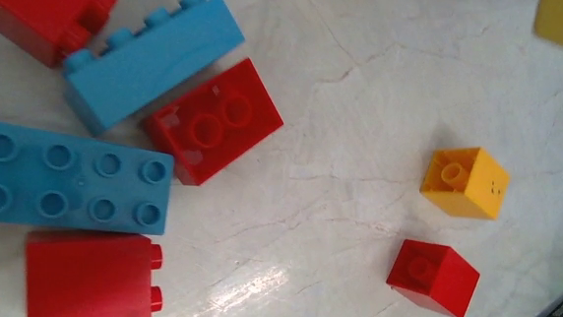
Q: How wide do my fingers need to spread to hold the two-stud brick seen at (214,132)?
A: I'd say 0.032 m.
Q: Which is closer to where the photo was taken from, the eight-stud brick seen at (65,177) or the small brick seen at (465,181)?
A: That's the eight-stud brick.
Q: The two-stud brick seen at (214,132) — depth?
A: Approximately 0.155 m.
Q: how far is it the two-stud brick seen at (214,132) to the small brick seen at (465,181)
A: Close to 0.164 m.
